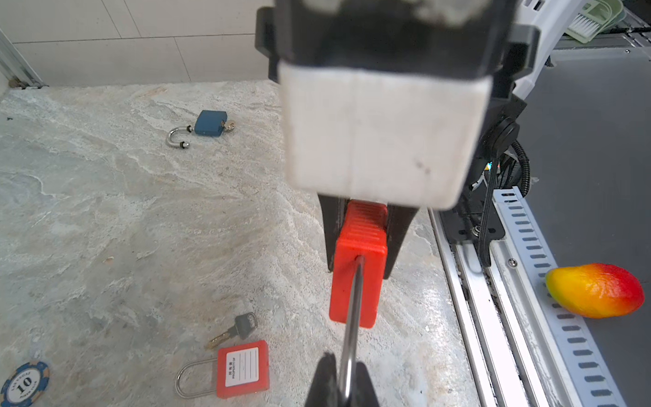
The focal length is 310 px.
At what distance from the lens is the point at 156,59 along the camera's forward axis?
62.0cm

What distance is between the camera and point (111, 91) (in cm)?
57.2

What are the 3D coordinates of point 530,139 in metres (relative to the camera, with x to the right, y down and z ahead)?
(0.320, -0.093, 0.469)

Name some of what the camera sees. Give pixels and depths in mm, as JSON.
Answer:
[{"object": "toy mango", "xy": [595, 290], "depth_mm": 299}, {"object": "loose grey-headed key", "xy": [238, 329], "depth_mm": 335}]

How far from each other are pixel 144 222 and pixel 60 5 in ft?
1.407

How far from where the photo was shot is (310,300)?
351 millimetres

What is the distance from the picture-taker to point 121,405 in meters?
0.303

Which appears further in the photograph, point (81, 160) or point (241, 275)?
point (81, 160)

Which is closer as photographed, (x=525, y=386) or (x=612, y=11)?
(x=525, y=386)

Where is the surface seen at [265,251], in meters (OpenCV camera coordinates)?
(-0.074, 0.056, 0.385)

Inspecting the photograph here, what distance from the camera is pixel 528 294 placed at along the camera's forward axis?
33.9 cm

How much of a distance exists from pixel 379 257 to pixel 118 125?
0.559 metres

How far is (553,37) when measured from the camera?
269mm

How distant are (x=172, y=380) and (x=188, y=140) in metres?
0.321

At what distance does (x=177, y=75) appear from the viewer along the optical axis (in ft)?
2.127

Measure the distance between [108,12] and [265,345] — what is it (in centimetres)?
60.6

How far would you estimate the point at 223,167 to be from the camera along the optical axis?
0.464 m

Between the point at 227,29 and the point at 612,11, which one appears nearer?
the point at 227,29
